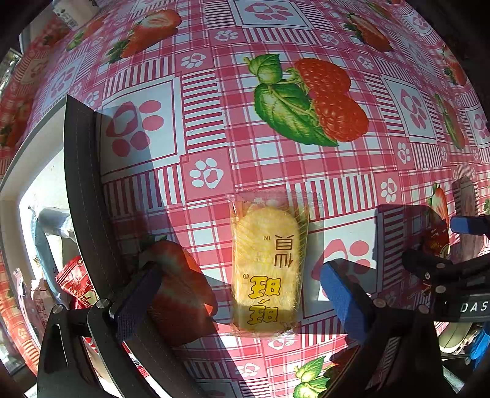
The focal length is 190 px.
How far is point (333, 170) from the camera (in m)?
0.109
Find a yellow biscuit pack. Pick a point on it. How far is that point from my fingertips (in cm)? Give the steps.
Where the fingertips would meet: at (240, 257), depth ≈ 13.1 cm
Yellow biscuit pack: at (269, 228), depth ≈ 9.7 cm
Ahead = object depth − fingertip depth = 9.7 − 13.1 = -3.4 cm
Right of the fingertips ≈ 1.5 cm
Down from the fingertips ≈ -2.4 cm
Distance = √(ahead² + right² + down²) = √((-3.4)² + 1.5² + (-2.4)²) = 4.4 cm
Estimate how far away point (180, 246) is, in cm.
11.0
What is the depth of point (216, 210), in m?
0.110
